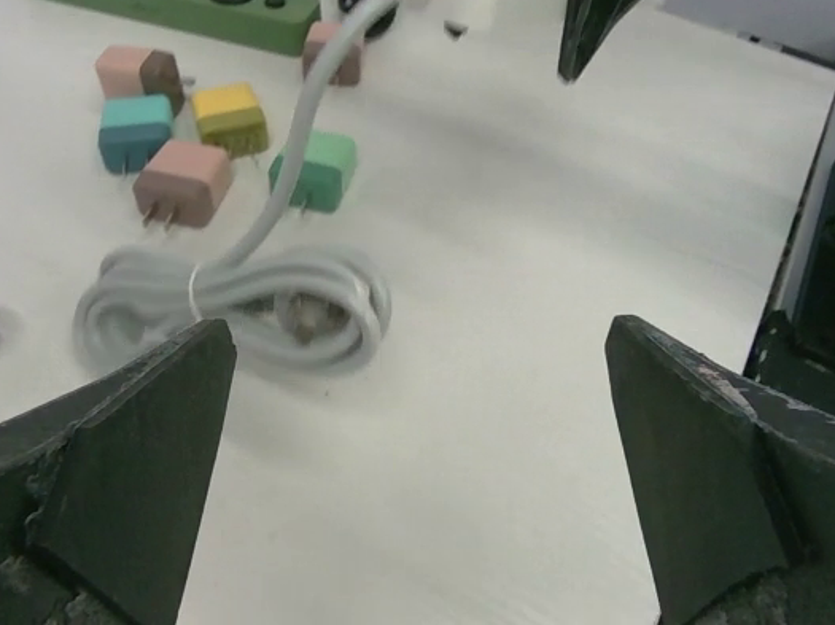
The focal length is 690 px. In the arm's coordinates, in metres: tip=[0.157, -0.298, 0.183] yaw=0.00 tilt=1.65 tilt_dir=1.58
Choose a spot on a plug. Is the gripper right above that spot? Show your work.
Plug: pixel (182, 186)
Where the gripper would land: (398, 593)
Error right in the picture ≈ -0.128 m
Error up in the picture ≈ 0.201 m
Picture right, in the arm's axes = (cos(yaw), sin(yaw)) = (cos(0.00), sin(0.00)) = (1.000, 0.000)
Picture up, in the arm's axes = (-sin(yaw), cos(yaw)) = (0.000, 1.000)
Move = error right × picture right + error up × picture up = -0.128 × (1.000, 0.000) + 0.201 × (0.000, 1.000) = (-0.128, 0.201) m
New position = tip + move = (0.157, -0.298) + (-0.128, 0.201) = (0.029, -0.097) m
Length of the move = √((-0.128)² + 0.201²) = 0.238 m
Lined up (within 0.02 m)? 0.238 ≥ 0.02, so no
